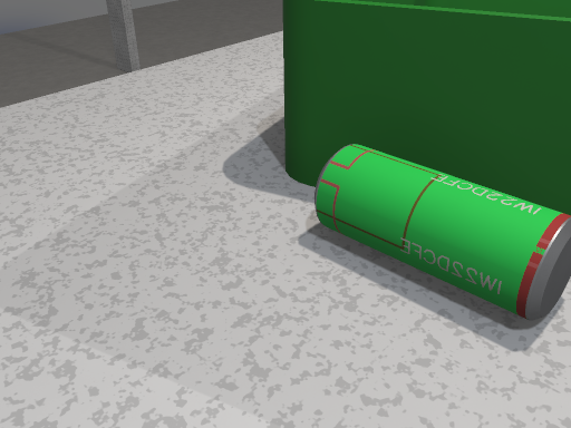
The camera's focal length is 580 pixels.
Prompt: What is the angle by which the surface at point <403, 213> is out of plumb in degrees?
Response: 30

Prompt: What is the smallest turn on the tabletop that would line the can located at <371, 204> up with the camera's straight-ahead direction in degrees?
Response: 46

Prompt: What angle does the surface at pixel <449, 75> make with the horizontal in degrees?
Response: 90

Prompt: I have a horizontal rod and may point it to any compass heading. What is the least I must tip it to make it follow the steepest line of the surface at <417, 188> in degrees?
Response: 27

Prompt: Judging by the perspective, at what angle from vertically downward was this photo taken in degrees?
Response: 59

